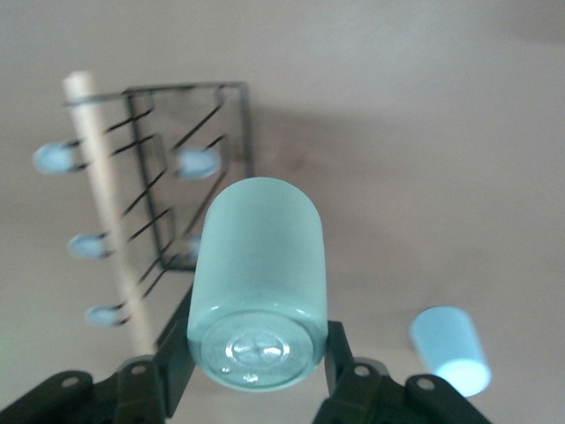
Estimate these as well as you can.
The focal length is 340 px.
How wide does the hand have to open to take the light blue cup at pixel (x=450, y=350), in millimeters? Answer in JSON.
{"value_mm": 72}
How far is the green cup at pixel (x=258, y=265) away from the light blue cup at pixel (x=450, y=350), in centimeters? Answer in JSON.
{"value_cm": 33.5}
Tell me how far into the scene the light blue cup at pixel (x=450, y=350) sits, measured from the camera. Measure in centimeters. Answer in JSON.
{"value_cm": 37.9}
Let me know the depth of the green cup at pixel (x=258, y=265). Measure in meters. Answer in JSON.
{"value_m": 0.143}
